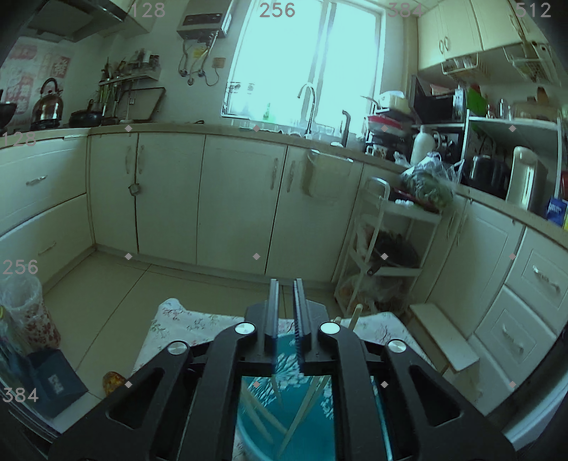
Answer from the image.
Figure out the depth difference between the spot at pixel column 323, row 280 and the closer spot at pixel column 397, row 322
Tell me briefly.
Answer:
30.5 in, approximately.
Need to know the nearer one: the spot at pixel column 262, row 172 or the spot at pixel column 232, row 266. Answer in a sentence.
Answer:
Pretty sure it's the spot at pixel column 262, row 172.
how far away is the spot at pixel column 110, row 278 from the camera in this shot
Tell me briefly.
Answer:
Estimated at 34.8 in.
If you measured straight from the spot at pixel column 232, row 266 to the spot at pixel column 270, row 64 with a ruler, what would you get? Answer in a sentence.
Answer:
It comes to 55.0 in.
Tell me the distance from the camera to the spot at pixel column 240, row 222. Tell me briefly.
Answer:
Depth: 40.2 in.
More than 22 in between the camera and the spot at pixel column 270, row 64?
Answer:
yes
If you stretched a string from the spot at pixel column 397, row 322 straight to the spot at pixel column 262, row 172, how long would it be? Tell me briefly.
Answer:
Straight line: 31.0 in.
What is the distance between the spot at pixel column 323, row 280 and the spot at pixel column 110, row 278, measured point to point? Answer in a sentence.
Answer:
They're about 46.9 in apart.
